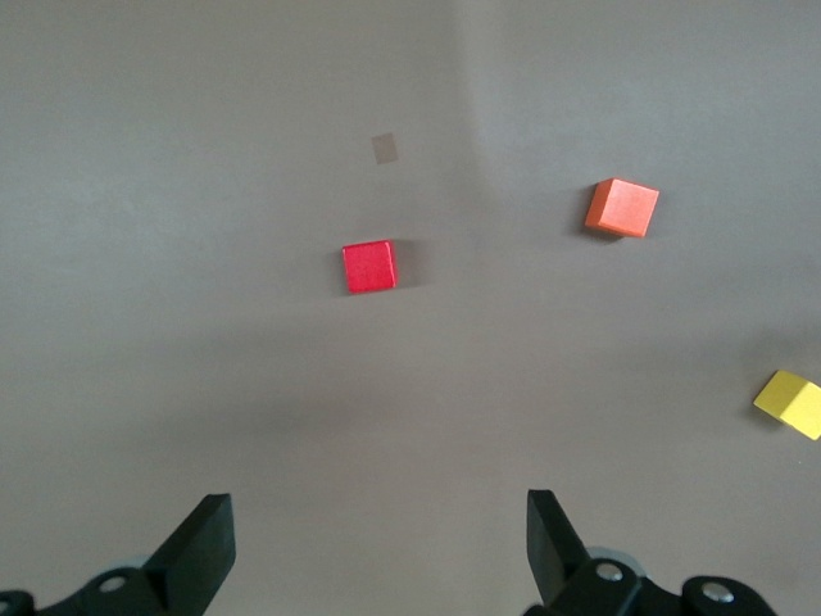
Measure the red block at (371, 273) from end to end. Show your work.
Physical span ≈ 5.0 cm
Opposite edges: (366, 242), (374, 291)
Apparent span = √((374 - 366)² + (291 - 242)²) = 50 px
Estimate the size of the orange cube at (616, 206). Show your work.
Physical span ≈ 6.1 cm
Opposite edges: (592, 198), (651, 217)
Apparent span = √((651 - 592)² + (217 - 198)²) = 62 px
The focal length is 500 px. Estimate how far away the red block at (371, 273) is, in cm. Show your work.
Distance from the camera = focal length × physical span / apparent span = 500 × 5.0 / 50 = 50.0 cm
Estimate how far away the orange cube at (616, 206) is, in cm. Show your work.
Distance from the camera = focal length × physical span / apparent span = 500 × 6.1 / 62 = 49.2 cm
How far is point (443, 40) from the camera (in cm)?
51.9
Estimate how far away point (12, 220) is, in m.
0.56
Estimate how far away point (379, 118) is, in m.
0.53
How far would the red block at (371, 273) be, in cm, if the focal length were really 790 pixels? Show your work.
Distance from the camera = focal length × physical span / apparent span = 790 × 5.0 / 50 = 79.0 cm
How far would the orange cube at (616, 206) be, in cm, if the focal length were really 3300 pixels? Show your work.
Distance from the camera = focal length × physical span / apparent span = 3300 × 6.1 / 62 = 324.7 cm
